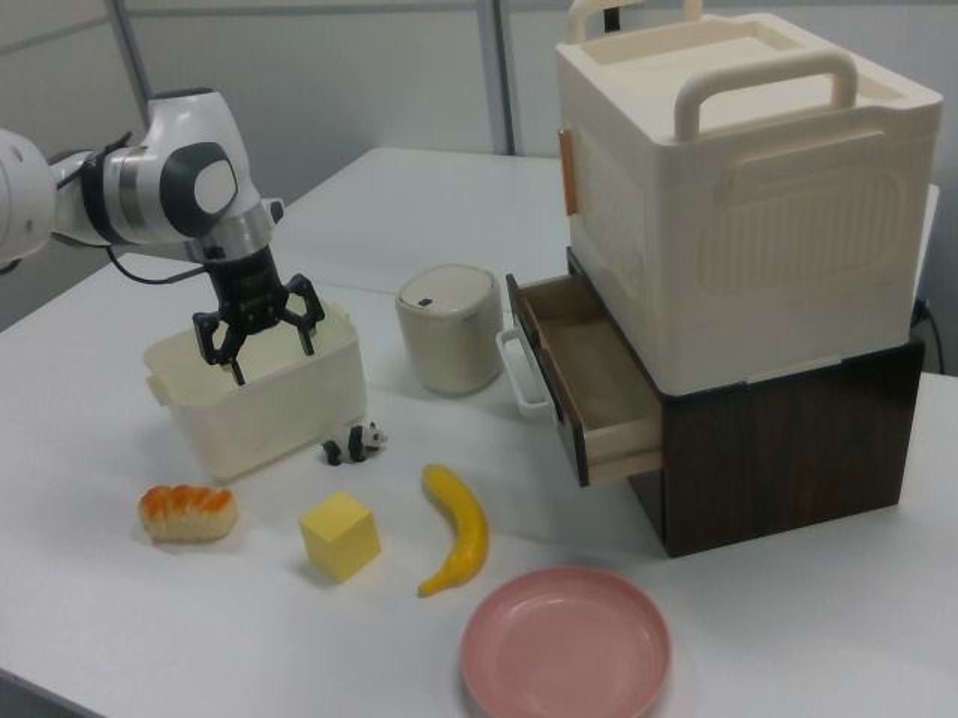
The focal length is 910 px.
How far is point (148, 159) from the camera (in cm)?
87.9
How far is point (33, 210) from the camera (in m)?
0.681
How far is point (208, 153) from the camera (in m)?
0.914
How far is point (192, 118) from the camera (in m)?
0.919
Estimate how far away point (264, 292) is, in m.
1.044
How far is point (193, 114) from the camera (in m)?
0.921
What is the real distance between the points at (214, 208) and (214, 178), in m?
0.030
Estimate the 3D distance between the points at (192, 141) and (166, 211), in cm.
8.5
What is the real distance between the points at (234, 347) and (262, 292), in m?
0.083
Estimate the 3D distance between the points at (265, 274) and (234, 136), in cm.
15.9
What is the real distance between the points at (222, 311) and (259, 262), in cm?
8.0
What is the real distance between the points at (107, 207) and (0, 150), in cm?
22.5
